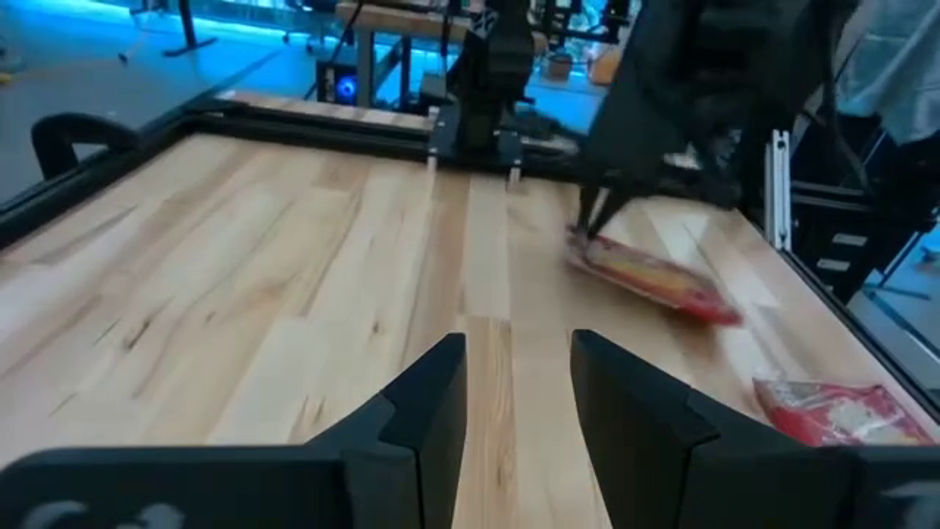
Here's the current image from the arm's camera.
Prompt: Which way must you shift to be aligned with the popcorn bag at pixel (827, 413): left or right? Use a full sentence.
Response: The popcorn bag at pixel (827, 413) is positioned to the gripper's right.

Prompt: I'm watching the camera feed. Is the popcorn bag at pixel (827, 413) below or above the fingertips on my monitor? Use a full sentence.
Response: The popcorn bag at pixel (827, 413) appears below the fingertips in the picture.

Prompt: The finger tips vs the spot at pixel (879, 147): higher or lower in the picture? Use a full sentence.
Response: The finger tips are lower in the picture.

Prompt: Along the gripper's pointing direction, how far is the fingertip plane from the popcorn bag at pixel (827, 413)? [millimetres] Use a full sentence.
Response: The along-axis distance from the fingertips to the popcorn bag at pixel (827, 413) works out to 187 millimetres.

